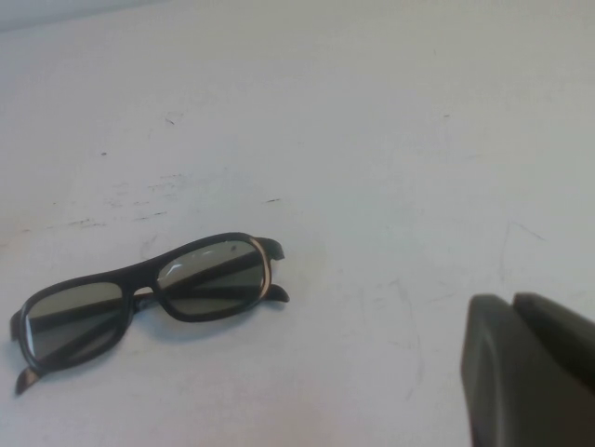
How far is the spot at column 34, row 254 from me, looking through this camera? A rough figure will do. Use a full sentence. Relative to the camera, the spot at column 34, row 254 sits at a depth of 405 mm.
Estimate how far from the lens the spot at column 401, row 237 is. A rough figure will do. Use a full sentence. From the viewpoint of this photo, the spot at column 401, row 237 is 348 mm away.
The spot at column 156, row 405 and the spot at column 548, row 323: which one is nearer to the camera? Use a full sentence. In the comparison between the spot at column 156, row 405 and the spot at column 548, row 323, the closer to the camera is the spot at column 548, row 323.
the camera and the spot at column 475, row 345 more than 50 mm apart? Yes
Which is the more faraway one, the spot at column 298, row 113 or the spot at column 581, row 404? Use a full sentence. Comparing how far the spot at column 298, row 113 and the spot at column 581, row 404 are from the camera, the farther is the spot at column 298, row 113.
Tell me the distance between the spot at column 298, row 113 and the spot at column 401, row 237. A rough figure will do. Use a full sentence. The distance from the spot at column 298, row 113 to the spot at column 401, row 237 is 157 mm.
